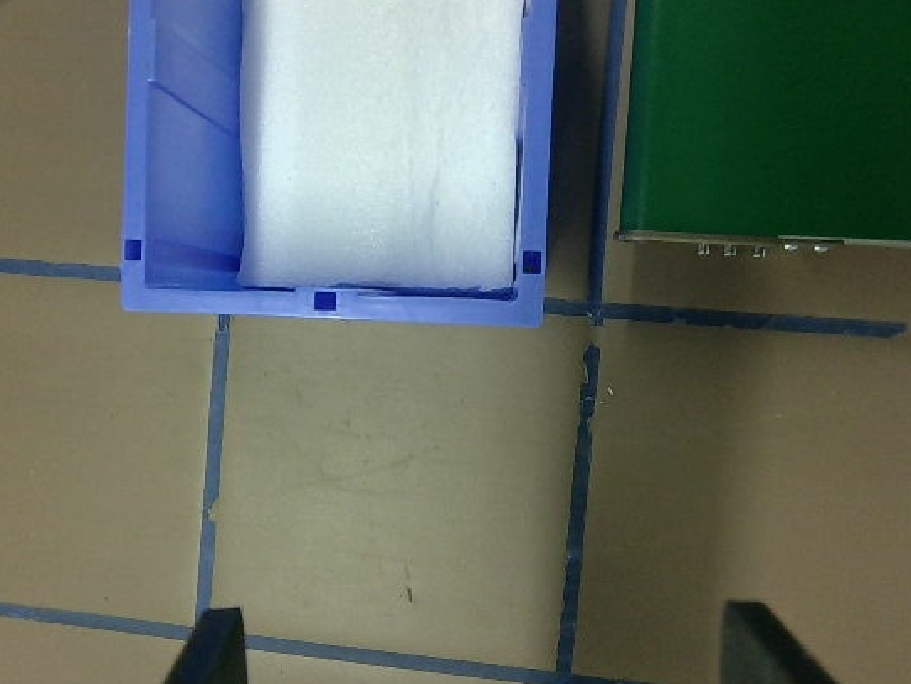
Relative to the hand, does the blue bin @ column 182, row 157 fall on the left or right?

left

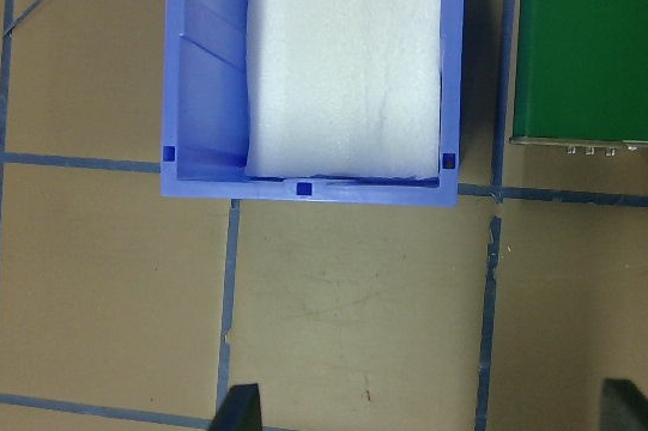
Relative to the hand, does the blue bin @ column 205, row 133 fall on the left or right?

left

